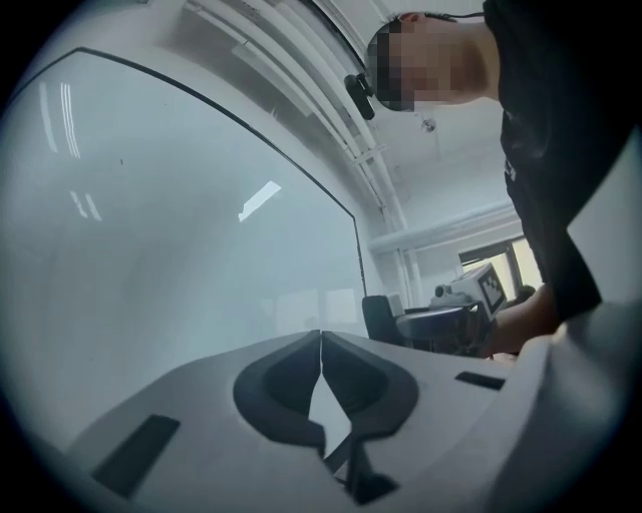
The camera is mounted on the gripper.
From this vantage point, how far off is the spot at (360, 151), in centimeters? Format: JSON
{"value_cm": 141.5}
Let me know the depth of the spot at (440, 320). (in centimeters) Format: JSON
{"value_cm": 13.8}
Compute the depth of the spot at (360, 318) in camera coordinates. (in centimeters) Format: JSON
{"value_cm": 57.4}
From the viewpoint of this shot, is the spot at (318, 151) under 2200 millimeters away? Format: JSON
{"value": true}
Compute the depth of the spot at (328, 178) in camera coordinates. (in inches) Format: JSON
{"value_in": 57.5}
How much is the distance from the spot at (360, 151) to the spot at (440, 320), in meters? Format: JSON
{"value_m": 1.777}
